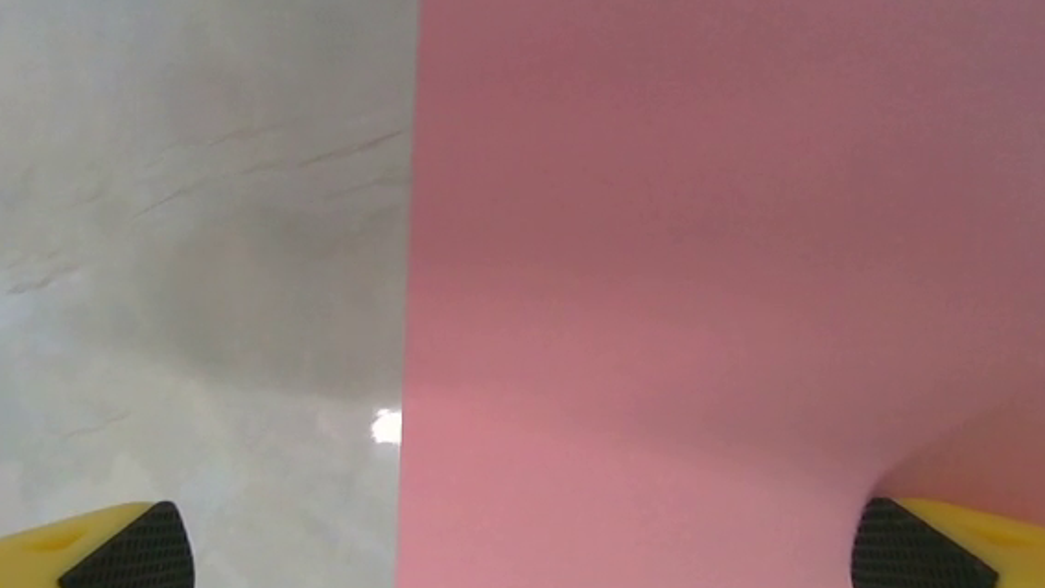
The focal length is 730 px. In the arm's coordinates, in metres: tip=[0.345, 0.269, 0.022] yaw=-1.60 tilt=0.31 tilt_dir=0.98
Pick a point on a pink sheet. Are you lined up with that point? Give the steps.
Pink sheet: at (760, 260)
Going straight down, the gripper lands at: (543, 487)
Offset right in the picture ≈ 0.027 m
Offset up in the picture ≈ 0.036 m
Picture right, in the arm's axes = (cos(yaw), sin(yaw)) = (cos(-1.60), sin(-1.60)) = (-0.029, -1.000)
Picture up, in the arm's axes = (-sin(yaw), cos(yaw)) = (1.000, -0.029)
Move = offset right × picture right + offset up × picture up = 0.027 × (-0.029, -1.000) + 0.036 × (1.000, -0.029) = (0.035, -0.028) m
Goal = tip + move = (0.345, 0.269) + (0.035, -0.028) = (0.380, 0.241) m
Length of the move = √(0.035² + (-0.028)²) = 0.045 m
Lined up (within 0.02 m)? 0.045 ≥ 0.02, so no
